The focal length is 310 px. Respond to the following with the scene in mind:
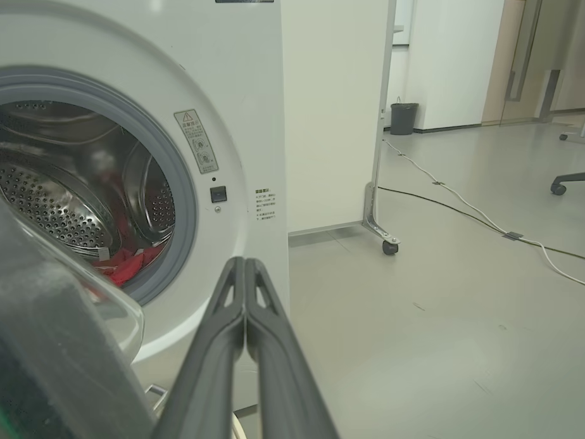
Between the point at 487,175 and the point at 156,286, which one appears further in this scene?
the point at 487,175

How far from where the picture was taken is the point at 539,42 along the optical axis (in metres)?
3.274

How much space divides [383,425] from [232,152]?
57.9cm

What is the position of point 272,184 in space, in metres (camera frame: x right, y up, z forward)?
(-0.028, 0.045, 0.422)

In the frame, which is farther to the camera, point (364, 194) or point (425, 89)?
point (425, 89)

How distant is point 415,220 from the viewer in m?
1.496

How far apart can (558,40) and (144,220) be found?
4.258m

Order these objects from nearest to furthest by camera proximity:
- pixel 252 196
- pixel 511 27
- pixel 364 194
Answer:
pixel 252 196
pixel 364 194
pixel 511 27

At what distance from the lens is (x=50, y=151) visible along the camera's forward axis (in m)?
0.588

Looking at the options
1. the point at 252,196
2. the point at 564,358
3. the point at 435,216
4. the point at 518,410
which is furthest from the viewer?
the point at 435,216

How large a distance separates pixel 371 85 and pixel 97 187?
89.7cm

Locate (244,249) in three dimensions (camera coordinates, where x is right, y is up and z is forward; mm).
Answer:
(-70, -46, 440)

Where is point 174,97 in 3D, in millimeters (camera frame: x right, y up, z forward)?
(-136, 141, 352)

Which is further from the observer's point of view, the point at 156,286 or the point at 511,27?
the point at 511,27

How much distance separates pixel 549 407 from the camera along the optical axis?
64.1 cm

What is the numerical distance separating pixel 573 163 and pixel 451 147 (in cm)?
82.4

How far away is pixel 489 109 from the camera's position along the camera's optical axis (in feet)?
11.524

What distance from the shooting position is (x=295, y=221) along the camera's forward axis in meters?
1.198

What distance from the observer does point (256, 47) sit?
1.164ft

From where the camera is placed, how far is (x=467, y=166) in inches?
91.22

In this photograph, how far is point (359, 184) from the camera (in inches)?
48.85

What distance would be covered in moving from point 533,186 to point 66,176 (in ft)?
7.469

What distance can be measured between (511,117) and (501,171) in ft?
6.007
